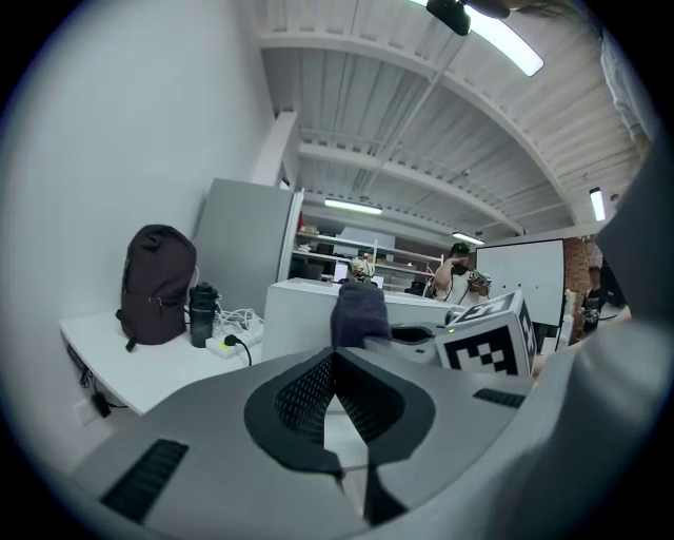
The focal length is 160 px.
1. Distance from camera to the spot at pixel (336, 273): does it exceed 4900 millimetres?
nope
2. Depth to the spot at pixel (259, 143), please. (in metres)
1.257 metres
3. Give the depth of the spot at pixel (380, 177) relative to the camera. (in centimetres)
269.7 centimetres
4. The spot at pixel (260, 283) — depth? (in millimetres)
822 millimetres
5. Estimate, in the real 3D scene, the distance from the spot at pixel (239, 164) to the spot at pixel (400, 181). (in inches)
107.4 inches
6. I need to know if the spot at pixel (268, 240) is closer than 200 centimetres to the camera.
yep
